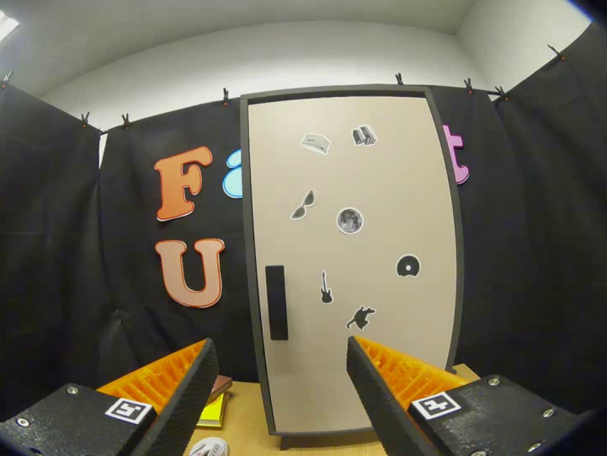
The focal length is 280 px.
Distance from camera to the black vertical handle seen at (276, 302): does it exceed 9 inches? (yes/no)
Yes
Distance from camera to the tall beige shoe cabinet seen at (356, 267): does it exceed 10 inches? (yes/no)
Yes
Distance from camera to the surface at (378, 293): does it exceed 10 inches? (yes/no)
Yes
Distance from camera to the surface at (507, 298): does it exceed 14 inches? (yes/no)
Yes
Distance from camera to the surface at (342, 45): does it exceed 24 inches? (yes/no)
Yes
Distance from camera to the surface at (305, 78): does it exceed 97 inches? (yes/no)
No
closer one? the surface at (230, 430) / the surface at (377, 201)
The surface at (377, 201)
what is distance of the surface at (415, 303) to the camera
~16.5 inches
